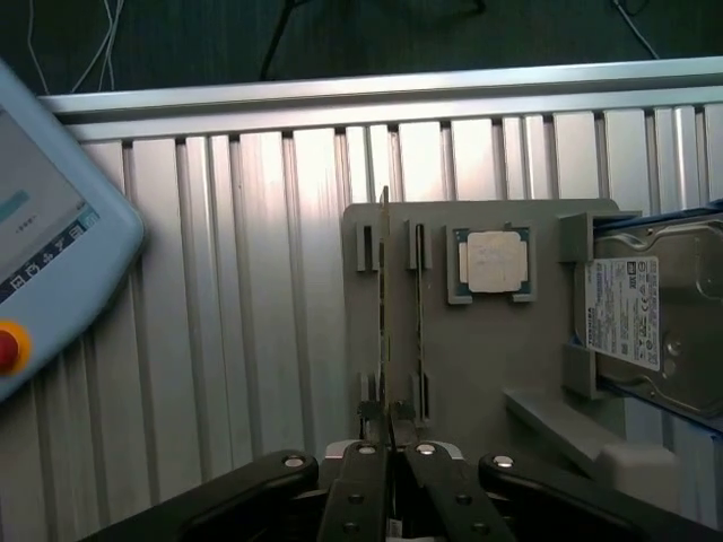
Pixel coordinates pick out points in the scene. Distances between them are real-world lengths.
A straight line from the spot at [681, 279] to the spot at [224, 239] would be 28.6 centimeters long.
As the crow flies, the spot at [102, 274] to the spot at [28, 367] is 7.8 centimeters.
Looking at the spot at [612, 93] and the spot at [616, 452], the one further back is the spot at [612, 93].
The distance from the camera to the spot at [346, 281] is 33.0 centimeters.
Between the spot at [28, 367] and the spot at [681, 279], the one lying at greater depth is the spot at [28, 367].
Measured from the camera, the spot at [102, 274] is 29.6 centimeters away.
